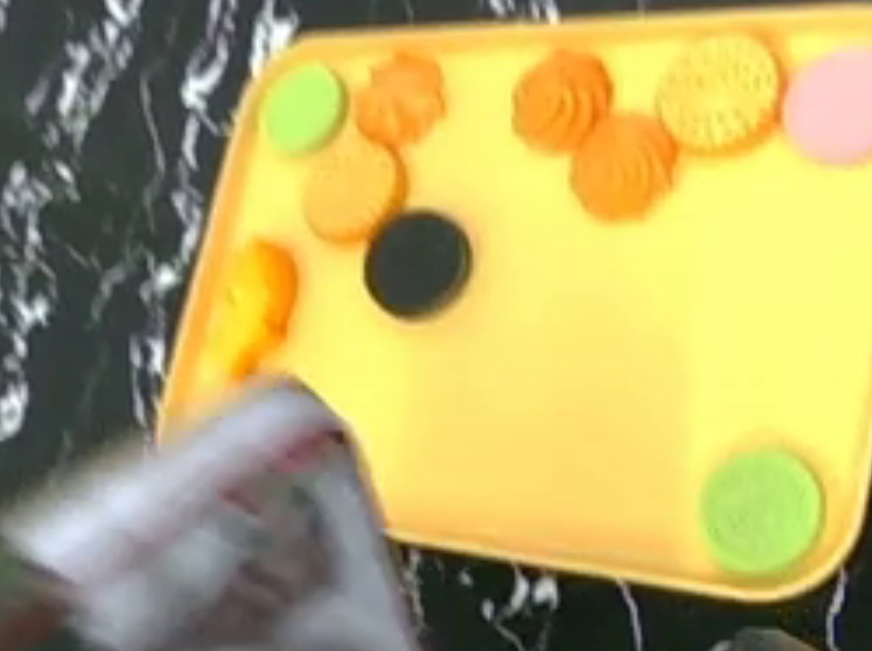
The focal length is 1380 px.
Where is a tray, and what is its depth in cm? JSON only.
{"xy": [667, 348], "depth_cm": 51.4}
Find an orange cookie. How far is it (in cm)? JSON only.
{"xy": [565, 89], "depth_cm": 55.4}
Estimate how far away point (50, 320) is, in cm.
68.7
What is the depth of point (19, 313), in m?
0.70
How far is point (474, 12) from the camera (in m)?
0.60
